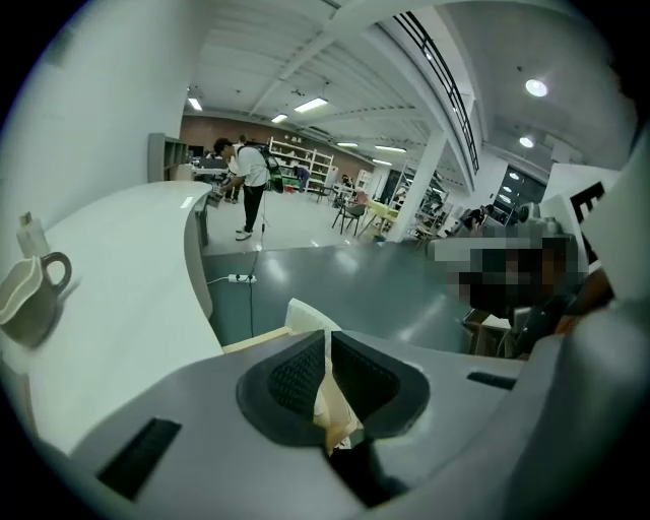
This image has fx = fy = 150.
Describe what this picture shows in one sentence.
A wide-angle view past a gripper shows a curved white counter with a pitcher and a bottle on it, and a large bright room behind where a person in a white top and black trousers stands among tables, chairs and shelves.
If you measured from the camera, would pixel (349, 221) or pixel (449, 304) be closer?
pixel (449, 304)
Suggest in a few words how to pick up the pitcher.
Grip its handle and keep it upright.
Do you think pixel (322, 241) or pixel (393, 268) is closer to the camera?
pixel (393, 268)
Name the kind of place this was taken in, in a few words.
A large, open indoor workspace.
